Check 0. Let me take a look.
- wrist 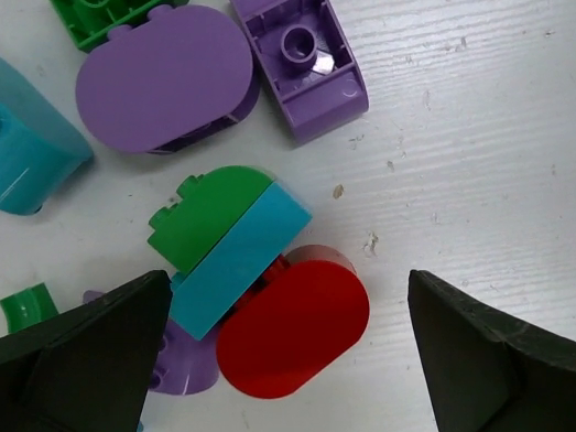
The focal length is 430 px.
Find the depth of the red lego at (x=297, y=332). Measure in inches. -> 6.3 inches
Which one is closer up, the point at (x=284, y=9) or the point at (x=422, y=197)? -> the point at (x=284, y=9)
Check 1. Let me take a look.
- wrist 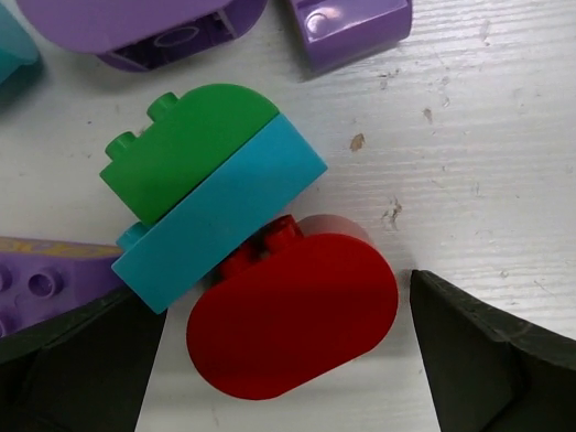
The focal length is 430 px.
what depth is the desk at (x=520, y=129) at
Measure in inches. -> 5.5 inches
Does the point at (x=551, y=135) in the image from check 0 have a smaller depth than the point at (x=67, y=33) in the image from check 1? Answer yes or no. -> no
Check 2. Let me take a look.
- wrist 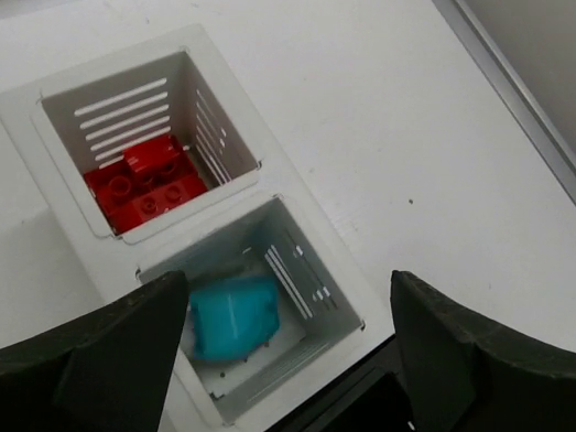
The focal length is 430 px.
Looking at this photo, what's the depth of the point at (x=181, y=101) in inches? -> 10.4 inches
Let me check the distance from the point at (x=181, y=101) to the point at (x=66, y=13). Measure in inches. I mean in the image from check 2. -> 7.3 inches
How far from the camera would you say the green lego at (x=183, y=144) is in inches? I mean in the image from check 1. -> 4.5 inches
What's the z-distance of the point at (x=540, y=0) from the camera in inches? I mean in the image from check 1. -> 5.3 inches
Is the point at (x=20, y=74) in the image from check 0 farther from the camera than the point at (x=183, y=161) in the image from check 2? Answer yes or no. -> no
